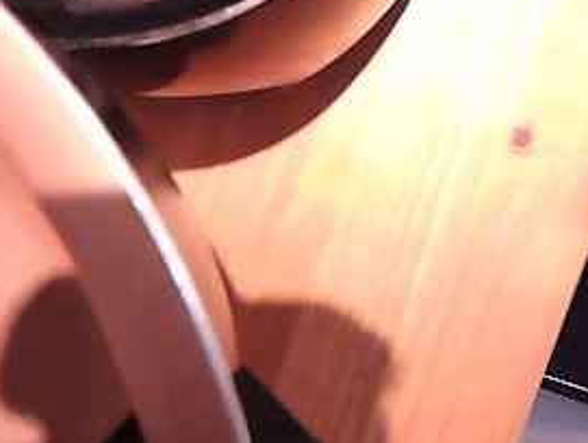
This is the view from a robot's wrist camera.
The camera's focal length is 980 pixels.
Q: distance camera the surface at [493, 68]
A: around 35.0 centimeters
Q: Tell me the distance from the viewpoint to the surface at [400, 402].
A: around 36.4 centimeters
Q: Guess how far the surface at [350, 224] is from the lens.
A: around 35.7 centimeters
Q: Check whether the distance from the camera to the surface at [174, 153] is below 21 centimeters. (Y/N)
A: N
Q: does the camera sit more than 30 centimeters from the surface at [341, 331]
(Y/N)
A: Y
